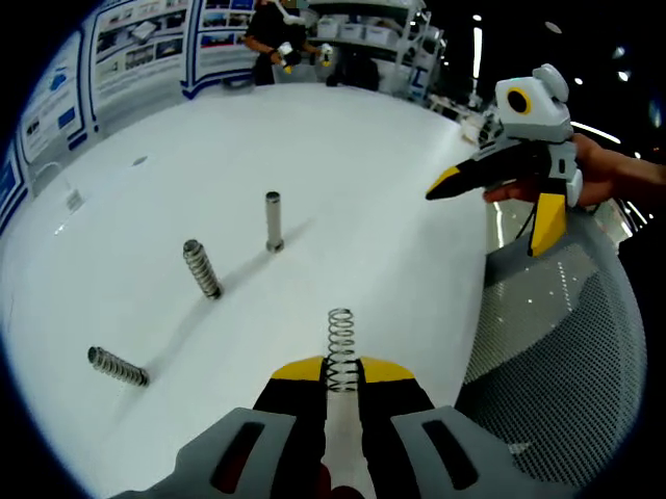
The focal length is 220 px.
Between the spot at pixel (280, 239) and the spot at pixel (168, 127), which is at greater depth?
spot at pixel (168, 127)
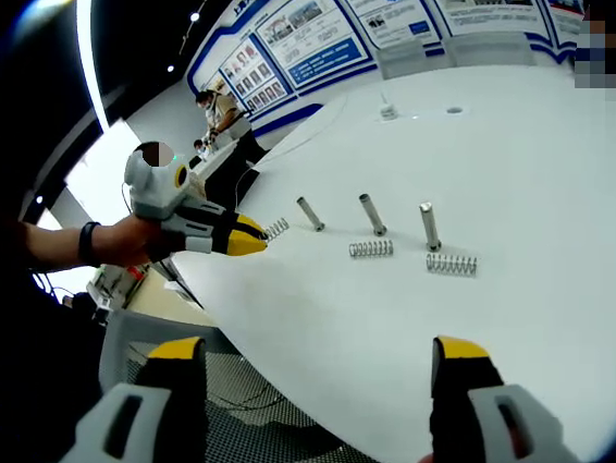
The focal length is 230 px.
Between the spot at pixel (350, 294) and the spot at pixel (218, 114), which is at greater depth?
spot at pixel (218, 114)
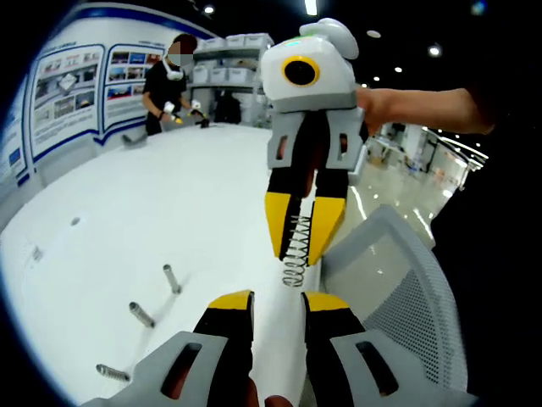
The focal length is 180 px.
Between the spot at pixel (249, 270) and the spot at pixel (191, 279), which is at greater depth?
spot at pixel (249, 270)
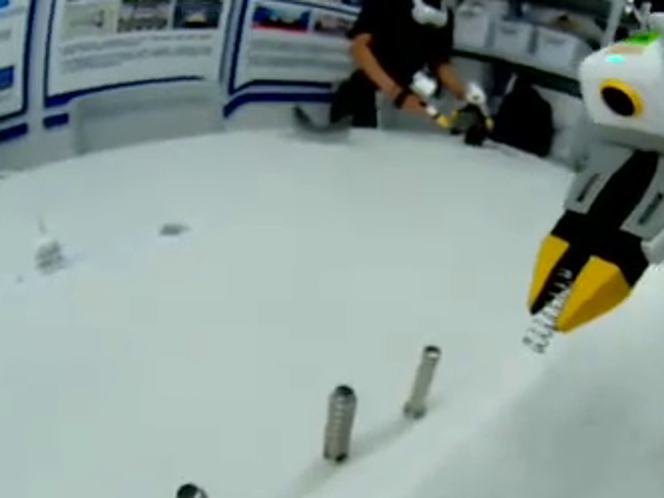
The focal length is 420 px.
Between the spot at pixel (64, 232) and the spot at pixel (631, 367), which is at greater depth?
spot at pixel (64, 232)
